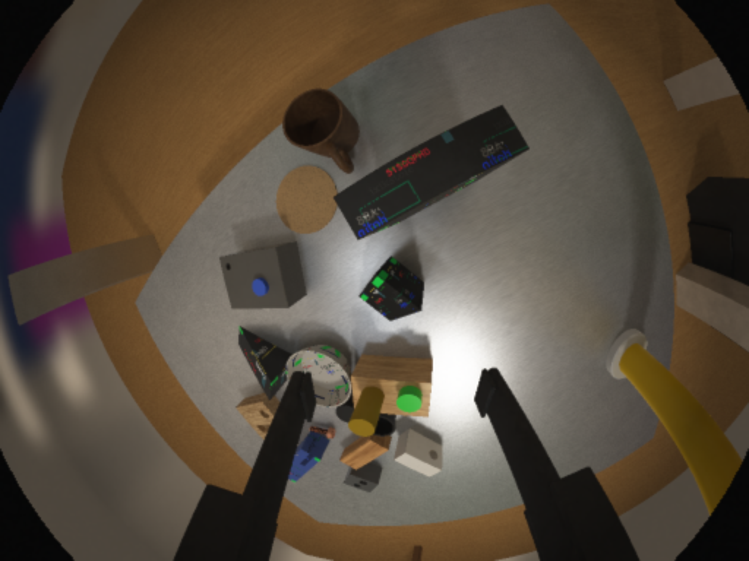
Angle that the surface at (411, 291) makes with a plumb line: 1 deg
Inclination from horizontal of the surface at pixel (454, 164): 0 deg
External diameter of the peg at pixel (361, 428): 32 millimeters
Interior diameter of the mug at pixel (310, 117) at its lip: 66 millimeters
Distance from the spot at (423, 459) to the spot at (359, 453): 125 millimeters
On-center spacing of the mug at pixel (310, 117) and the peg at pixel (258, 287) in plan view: 217 millimeters
